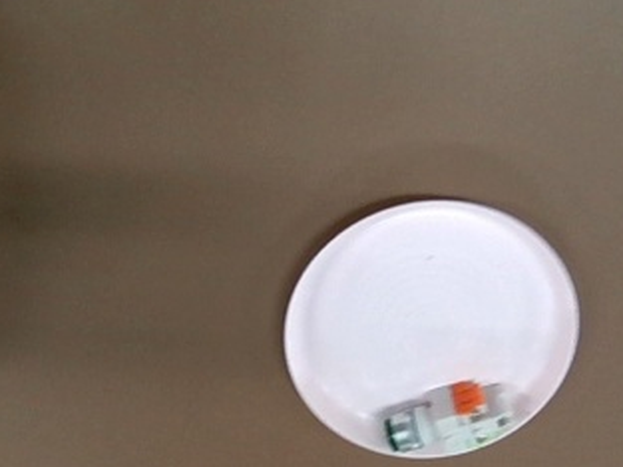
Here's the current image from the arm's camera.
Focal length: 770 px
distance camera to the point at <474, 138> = 46 centimeters.
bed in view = False.
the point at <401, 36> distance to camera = 45 centimeters.
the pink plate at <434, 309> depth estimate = 50 centimeters.
